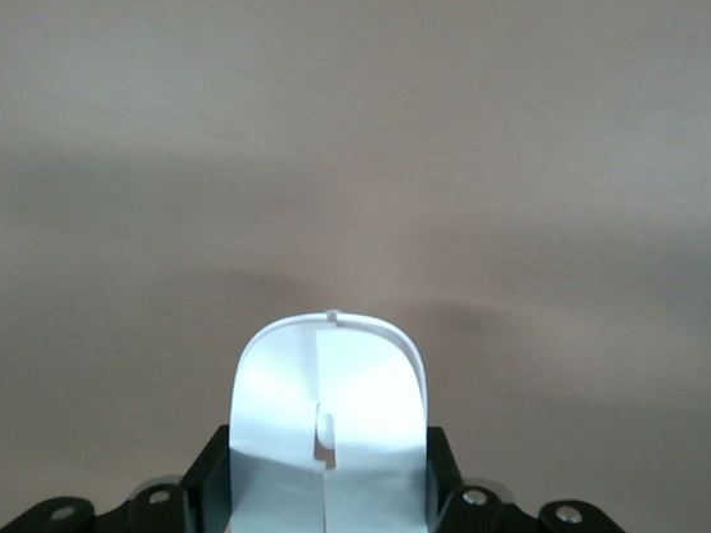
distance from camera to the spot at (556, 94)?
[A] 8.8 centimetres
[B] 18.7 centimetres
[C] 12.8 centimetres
[B]
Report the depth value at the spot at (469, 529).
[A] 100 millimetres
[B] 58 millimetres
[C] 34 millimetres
[A]
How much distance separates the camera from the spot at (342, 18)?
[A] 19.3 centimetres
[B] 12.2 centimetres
[A]
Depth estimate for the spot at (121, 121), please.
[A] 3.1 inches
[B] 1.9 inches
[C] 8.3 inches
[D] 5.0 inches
[C]
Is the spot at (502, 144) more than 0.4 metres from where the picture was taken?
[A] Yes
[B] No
[B]
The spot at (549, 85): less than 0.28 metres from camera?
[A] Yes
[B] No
[A]
